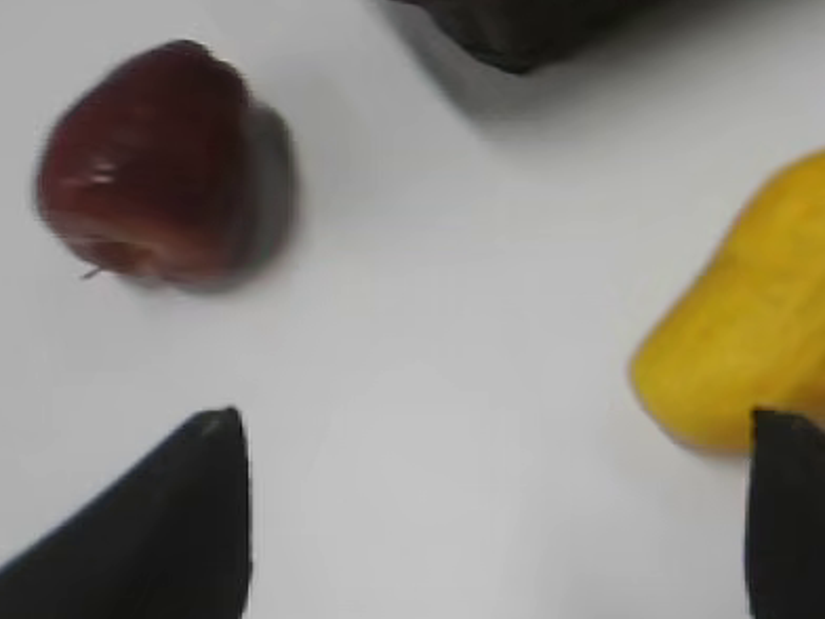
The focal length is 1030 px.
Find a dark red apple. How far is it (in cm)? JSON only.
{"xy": [158, 165], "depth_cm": 32.3}
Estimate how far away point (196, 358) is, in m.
0.34
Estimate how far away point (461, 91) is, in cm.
35.7
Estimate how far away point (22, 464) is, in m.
0.34
